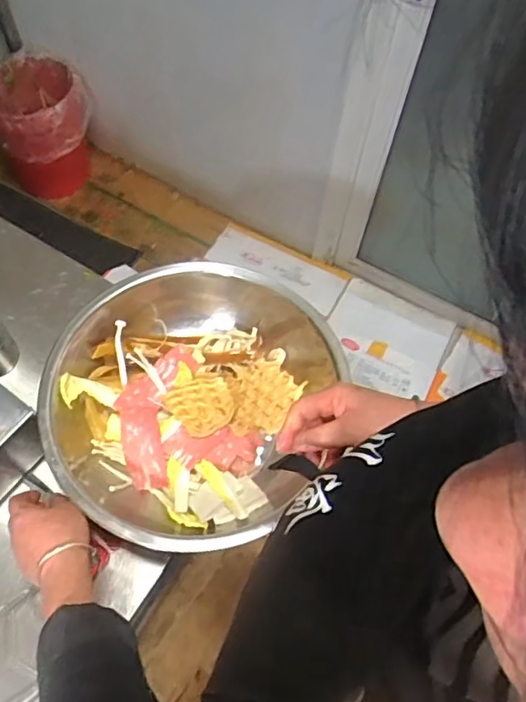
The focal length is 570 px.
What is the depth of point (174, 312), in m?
0.656
